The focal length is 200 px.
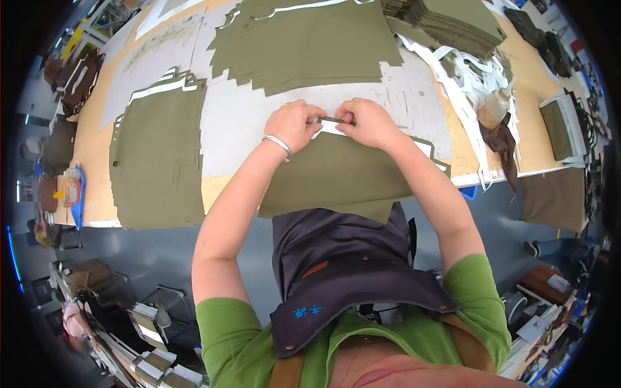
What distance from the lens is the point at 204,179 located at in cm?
38.0

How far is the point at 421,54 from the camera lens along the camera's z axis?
1.111 ft

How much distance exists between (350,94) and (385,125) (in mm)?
133

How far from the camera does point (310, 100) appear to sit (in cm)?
37.1

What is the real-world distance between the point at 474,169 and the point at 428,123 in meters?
0.153

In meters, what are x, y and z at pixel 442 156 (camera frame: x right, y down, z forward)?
(0.268, -0.071, 0.345)

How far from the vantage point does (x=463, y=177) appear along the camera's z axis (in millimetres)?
341

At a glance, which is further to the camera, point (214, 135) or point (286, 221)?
point (286, 221)

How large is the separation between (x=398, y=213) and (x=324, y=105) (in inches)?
13.07

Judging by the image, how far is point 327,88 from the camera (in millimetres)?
371

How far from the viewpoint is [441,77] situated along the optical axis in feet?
1.126

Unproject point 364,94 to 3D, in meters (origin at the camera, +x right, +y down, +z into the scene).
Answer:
(0.106, -0.194, 0.364)

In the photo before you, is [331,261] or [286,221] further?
[286,221]

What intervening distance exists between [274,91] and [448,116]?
15.16 inches

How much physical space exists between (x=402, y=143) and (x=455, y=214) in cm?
13.7

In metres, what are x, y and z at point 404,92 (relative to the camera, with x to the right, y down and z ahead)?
(0.197, -0.208, 0.357)

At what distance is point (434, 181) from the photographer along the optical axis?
0.260 m

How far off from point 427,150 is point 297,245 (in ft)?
1.164

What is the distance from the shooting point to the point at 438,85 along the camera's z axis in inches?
13.87

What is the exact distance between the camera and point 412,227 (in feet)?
1.643
